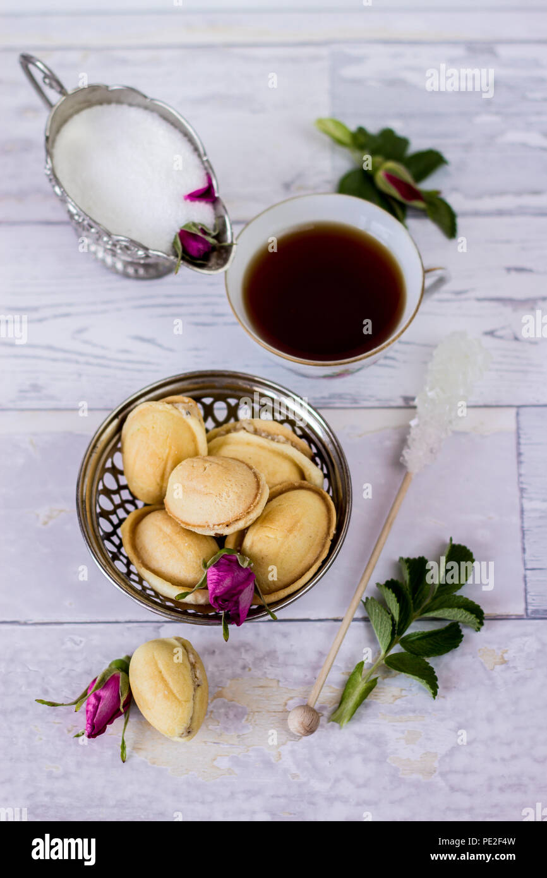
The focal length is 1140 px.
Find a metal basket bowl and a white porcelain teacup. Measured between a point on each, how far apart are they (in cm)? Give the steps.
Metal basket bowl: pixel (216, 411), depth ~ 54.2 cm
White porcelain teacup: pixel (346, 217), depth ~ 53.4 cm
Gap across the image ~ 11.0 cm
Depth gap = 54.2 - 53.4 = 0.8 cm
Distance = sqrt(gap across the image**2 + depth gap**2) = sqrt(11.0**2 + 0.8**2) = 11.0 cm
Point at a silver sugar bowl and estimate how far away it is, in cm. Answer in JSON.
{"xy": [84, 224], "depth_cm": 51.7}
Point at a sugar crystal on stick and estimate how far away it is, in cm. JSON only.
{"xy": [443, 396], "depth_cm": 52.9}
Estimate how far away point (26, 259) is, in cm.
57.2
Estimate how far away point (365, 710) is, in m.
0.524
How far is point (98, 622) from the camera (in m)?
0.533
